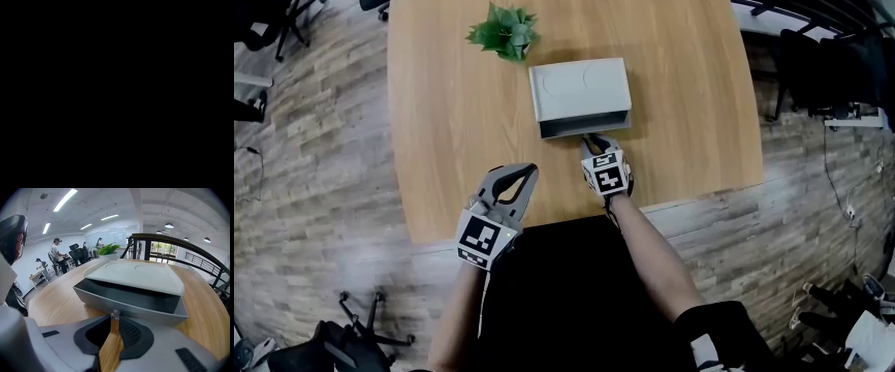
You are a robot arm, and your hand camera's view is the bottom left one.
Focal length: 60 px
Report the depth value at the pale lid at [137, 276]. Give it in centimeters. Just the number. 13.8
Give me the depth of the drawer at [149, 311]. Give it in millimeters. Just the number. 83
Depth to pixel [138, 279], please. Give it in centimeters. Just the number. 12.7
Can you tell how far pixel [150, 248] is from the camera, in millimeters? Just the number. 575
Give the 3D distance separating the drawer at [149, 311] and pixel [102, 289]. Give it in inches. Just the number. 4.0
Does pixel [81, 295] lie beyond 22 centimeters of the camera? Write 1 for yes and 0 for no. 0
